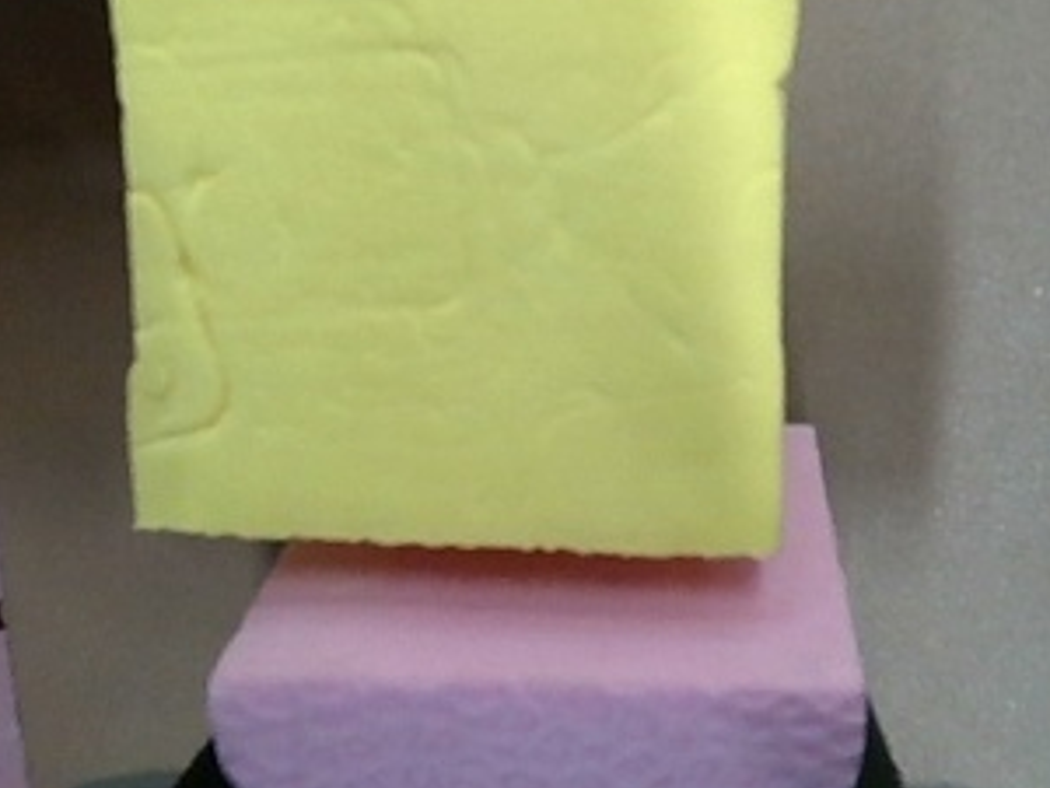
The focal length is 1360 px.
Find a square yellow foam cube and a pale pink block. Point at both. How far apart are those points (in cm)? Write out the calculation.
Square yellow foam cube: pixel (456, 68), depth ≈ 11.0 cm
Pale pink block: pixel (544, 786), depth ≈ 12.7 cm
Difference in the image plane ≈ 6.5 cm
Depth difference = 12.7 - 11.0 = 1.7 cm
Straight-line distance = √(difference in the image plane² + depth difference²) = √(6.5² + 1.7²) = 6.7 cm
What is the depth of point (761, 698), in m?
0.123
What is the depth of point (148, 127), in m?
0.113
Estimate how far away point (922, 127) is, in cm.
16.7
